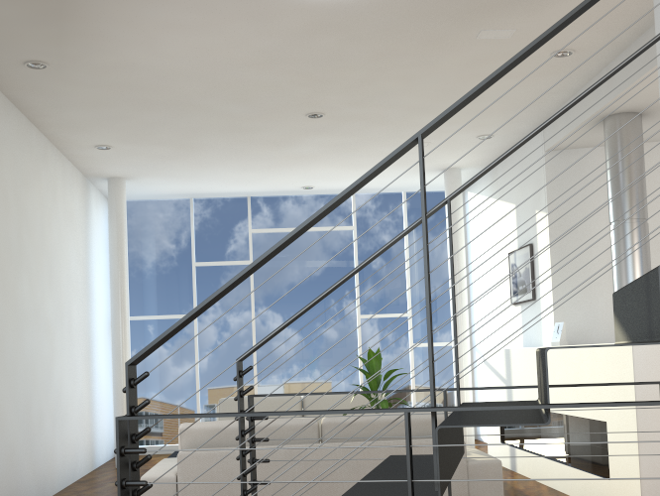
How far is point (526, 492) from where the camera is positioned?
5.05 m

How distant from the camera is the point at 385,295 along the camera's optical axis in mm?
8471

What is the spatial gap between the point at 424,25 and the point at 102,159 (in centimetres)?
326

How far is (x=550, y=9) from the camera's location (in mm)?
4194

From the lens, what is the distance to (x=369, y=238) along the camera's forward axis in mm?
8530

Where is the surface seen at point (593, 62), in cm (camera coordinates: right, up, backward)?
(146, 102, -499)

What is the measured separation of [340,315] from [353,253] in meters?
0.62

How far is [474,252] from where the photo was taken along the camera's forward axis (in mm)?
8243

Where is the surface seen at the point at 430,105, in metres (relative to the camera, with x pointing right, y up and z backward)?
(0.64, 0.90, -5.68)

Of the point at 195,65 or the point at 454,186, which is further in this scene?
the point at 454,186

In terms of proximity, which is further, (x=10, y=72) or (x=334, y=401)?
(x=334, y=401)

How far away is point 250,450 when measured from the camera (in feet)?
9.62

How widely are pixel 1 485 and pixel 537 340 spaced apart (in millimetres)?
3782

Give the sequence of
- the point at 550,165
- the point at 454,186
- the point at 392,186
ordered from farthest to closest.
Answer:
the point at 392,186, the point at 454,186, the point at 550,165

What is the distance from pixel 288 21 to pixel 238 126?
72.5 inches

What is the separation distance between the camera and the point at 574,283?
604cm

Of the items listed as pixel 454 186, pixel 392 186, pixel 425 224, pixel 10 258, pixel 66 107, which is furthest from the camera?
pixel 392 186

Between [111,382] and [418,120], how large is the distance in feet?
12.8

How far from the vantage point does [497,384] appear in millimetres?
6336

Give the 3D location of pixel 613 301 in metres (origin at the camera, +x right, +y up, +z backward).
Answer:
(0.89, -0.17, -2.75)

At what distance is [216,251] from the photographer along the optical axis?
331 inches

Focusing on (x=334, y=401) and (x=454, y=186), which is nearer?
(x=334, y=401)

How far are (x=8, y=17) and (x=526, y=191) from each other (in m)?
3.95
